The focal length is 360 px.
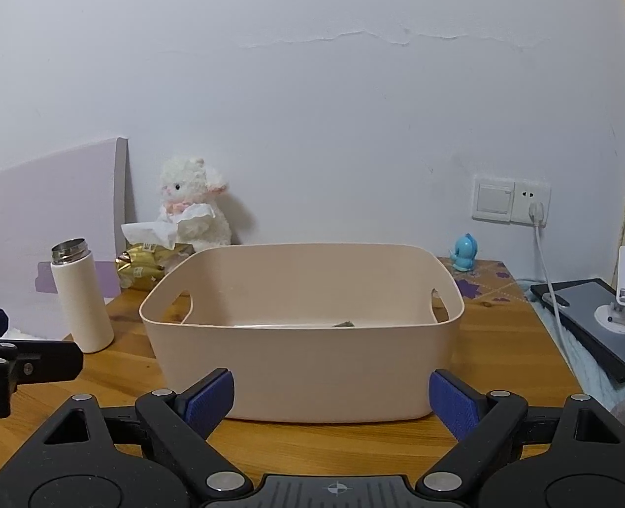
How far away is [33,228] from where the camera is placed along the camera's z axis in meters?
0.839

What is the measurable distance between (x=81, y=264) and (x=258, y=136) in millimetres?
452

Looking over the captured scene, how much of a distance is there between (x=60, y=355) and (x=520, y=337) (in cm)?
50.7

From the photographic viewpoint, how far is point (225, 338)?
0.917 feet

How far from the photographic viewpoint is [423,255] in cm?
42.5

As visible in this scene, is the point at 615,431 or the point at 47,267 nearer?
the point at 615,431

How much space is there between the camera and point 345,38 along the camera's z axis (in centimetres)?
63.4

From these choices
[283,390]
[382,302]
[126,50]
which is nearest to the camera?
[283,390]

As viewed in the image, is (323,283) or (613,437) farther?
(323,283)

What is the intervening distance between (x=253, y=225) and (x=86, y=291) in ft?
1.422

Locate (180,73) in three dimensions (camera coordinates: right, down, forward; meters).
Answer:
(-0.295, -0.405, 0.715)

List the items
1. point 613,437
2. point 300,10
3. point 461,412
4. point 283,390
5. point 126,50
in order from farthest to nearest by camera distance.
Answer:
point 126,50 → point 300,10 → point 283,390 → point 461,412 → point 613,437

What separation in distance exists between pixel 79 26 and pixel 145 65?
1.003 feet

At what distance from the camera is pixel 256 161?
29.75 inches

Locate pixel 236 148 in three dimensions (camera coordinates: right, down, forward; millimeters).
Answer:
(-162, -226, 753)

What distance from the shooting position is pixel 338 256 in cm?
46.1

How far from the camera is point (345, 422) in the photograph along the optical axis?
1.021 ft

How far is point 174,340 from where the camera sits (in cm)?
28.8

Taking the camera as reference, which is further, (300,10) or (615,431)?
(300,10)

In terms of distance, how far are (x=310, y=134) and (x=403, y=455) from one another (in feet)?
1.993

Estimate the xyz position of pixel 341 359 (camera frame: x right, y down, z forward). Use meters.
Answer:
(0.022, 0.082, 0.279)

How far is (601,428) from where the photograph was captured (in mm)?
61

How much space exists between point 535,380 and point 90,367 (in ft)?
1.844
